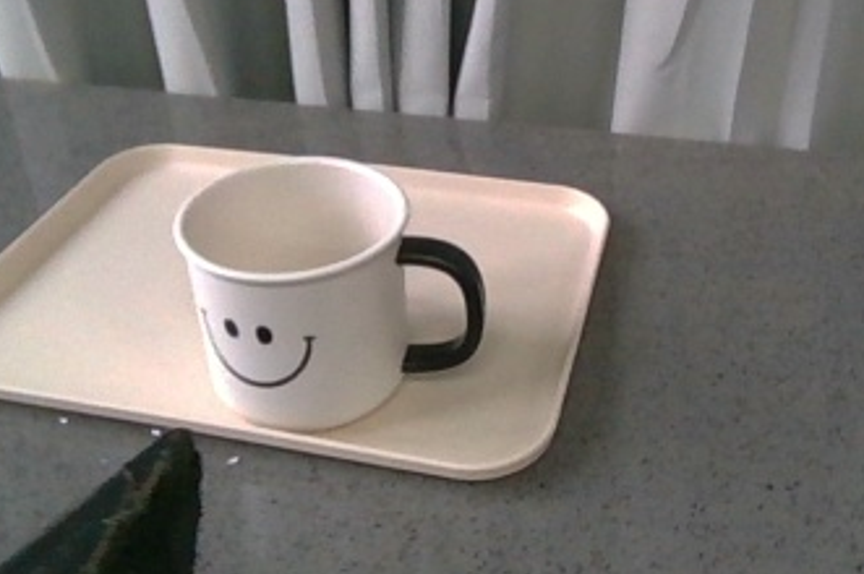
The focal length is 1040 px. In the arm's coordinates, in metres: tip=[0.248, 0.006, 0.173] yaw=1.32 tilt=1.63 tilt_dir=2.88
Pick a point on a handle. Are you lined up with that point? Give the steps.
Handle: pixel (421, 251)
Where the gripper would land if lowered vertically: below the picture
Gap right in the picture ≈ -0.045 m
Gap up in the picture ≈ 0.298 m
Picture right, in the arm's axes = (cos(yaw), sin(yaw)) = (cos(1.32), sin(1.32)) = (0.248, 0.969)
Picture up, in the arm's axes = (-sin(yaw), cos(yaw)) = (-0.969, 0.248)
Move = gap right · picture right + gap up · picture up = -0.045 · (0.248, 0.969) + 0.298 · (-0.969, 0.248) = (-0.300, 0.030) m
Target = tip + move = (0.248, 0.006) + (-0.300, 0.030) = (-0.052, 0.036) m
Distance to move = √((-0.300)² + 0.030²) = 0.301 m
Lined up (within 0.02 m)? 0.301 ≥ 0.02, so no
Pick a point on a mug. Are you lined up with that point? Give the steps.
Mug: pixel (293, 246)
Where the gripper would land if lowered vertically: below the picture
Gap right in the picture ≈ -0.108 m
Gap up in the picture ≈ 0.342 m
Picture right, in the arm's axes = (cos(yaw), sin(yaw)) = (cos(1.32), sin(1.32)) = (0.248, 0.969)
Picture up, in the arm's axes = (-sin(yaw), cos(yaw)) = (-0.969, 0.248)
Move = gap right · picture right + gap up · picture up = -0.108 · (0.248, 0.969) + 0.342 · (-0.969, 0.248) = (-0.358, -0.020) m
Target = tip + move = (0.248, 0.006) + (-0.358, -0.020) = (-0.110, -0.014) m
Distance to move = √((-0.358)² + (-0.020)²) = 0.359 m
Lined up (within 0.02 m)? 0.359 ≥ 0.02, so no
